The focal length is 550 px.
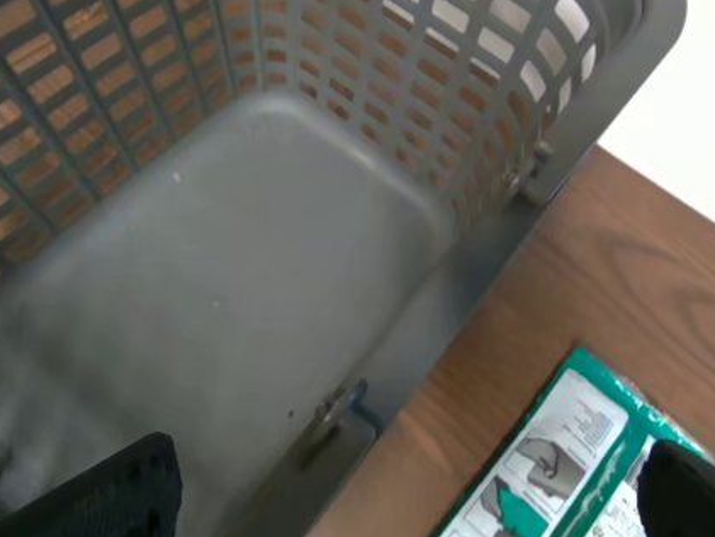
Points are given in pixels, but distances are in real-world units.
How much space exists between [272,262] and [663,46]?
0.317 metres

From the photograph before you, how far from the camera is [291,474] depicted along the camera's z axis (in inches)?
5.48

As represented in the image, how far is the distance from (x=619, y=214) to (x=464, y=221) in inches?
7.10

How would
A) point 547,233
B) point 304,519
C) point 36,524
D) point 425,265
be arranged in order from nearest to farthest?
point 36,524
point 304,519
point 425,265
point 547,233

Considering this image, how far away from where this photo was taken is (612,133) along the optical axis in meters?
0.526

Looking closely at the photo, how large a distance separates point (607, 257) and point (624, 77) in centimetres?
32.1

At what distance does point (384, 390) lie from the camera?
15.2cm

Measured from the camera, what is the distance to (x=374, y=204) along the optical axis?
0.475 metres

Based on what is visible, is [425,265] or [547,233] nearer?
[425,265]

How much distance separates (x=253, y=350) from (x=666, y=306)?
1.181 feet

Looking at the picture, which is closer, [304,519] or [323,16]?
[304,519]

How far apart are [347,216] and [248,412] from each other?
0.175 m

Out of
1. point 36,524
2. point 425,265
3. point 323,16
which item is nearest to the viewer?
point 36,524

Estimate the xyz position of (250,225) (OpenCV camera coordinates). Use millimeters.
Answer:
(-86, -35, 460)

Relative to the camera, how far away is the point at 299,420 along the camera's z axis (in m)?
0.404

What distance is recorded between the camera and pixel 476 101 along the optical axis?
357mm

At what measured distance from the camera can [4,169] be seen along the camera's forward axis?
351mm

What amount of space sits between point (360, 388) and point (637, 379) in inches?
14.90

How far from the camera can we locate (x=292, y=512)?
0.137 m

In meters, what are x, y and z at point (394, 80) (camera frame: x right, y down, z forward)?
(0.028, -0.136, 0.400)

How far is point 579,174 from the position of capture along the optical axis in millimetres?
525

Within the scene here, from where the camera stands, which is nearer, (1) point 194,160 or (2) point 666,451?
(2) point 666,451

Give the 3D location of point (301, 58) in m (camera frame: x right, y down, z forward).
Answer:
(-0.044, -0.170, 0.454)
